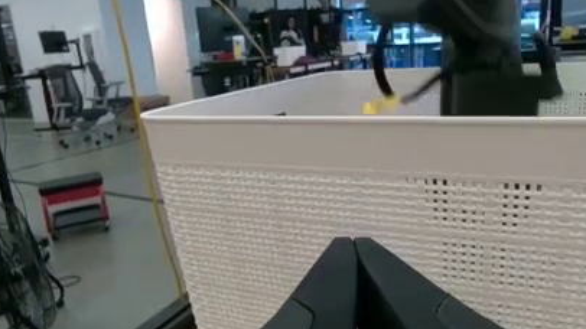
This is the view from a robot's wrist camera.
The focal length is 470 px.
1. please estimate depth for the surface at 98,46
The depth is 207.6 in.
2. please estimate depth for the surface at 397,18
The depth is 11.8 in.
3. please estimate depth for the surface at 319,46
The depth is 194.9 in.
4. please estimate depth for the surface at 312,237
The depth is 8.8 in.
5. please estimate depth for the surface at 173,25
The depth is 206.3 in.
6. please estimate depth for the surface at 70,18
The depth is 205.4 in.
